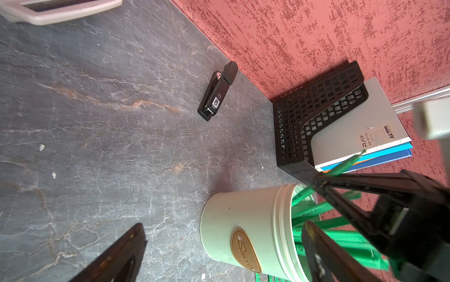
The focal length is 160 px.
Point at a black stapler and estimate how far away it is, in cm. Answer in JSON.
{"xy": [217, 91], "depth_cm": 33.2}
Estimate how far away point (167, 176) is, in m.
0.248
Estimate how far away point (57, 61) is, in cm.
18.8
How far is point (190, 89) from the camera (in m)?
0.335
